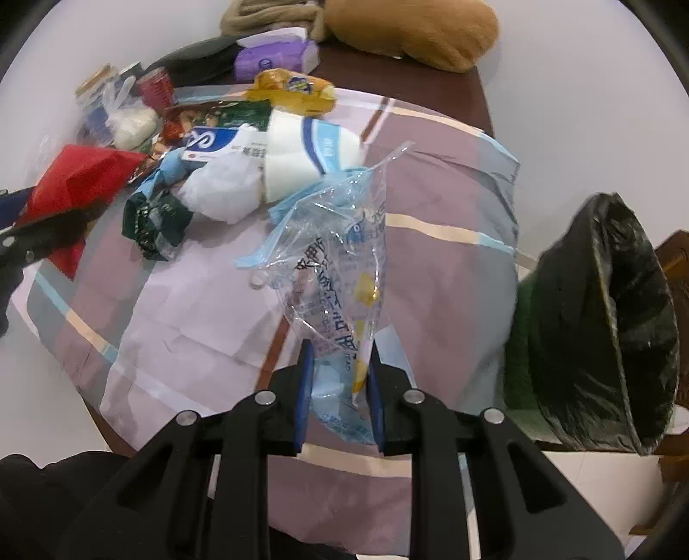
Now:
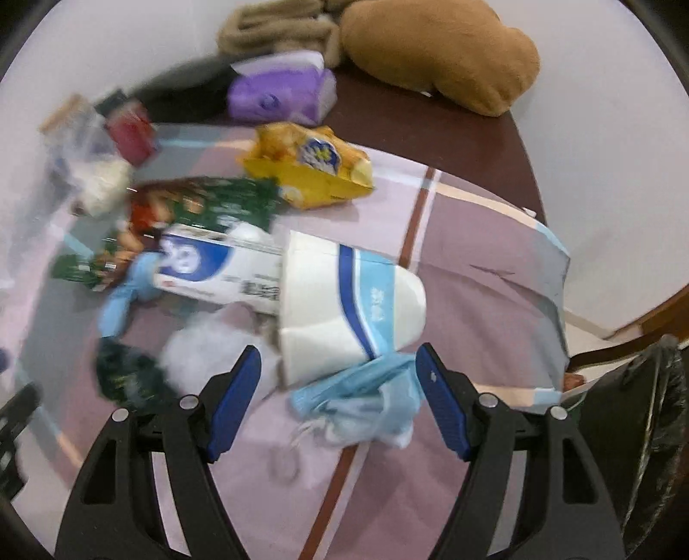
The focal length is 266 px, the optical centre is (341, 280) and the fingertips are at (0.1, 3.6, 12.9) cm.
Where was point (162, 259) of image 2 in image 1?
[188, 144]
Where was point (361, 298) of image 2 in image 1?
[317, 142]
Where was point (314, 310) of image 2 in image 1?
[285, 147]
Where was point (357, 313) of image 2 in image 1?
[314, 150]
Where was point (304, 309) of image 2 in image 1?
[278, 146]
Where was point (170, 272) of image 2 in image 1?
[193, 149]
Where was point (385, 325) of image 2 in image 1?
[334, 158]
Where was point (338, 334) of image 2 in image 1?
[300, 160]
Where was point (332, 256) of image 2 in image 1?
[298, 120]
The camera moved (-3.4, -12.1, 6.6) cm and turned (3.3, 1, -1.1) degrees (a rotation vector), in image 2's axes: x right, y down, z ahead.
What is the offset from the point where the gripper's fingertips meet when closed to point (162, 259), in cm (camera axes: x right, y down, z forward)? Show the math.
Match in image 1: (188, 144)
Lens distortion: too large to triangulate
Estimated depth ≈ 15.8 cm
Right of the camera ≈ -12.8 cm
Down from the camera ≈ -1.5 cm
Offset = (right, down, depth) − fingertips = (-12.8, -1.5, 15.8) − (0.1, 3.6, 12.9) = (-12.9, -5.1, 2.9) cm
Between the fingers? no
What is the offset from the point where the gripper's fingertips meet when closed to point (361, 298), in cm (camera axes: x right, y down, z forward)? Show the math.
Match in image 1: (317, 142)
Lens distortion: too large to triangulate
Estimated depth ≈ 15.3 cm
Right of the camera = (x − centre x) × depth / focal length = (361 − 341) × 15.3 / 266 = 1.2 cm
Down from the camera = (y − centre y) × depth / focal length = (298 − 280) × 15.3 / 266 = 1.0 cm
Offset = (right, down, depth) − fingertips = (1.2, 1.0, 15.3) − (0.1, 3.6, 12.9) = (1.1, -2.6, 2.4) cm
Between the fingers? no
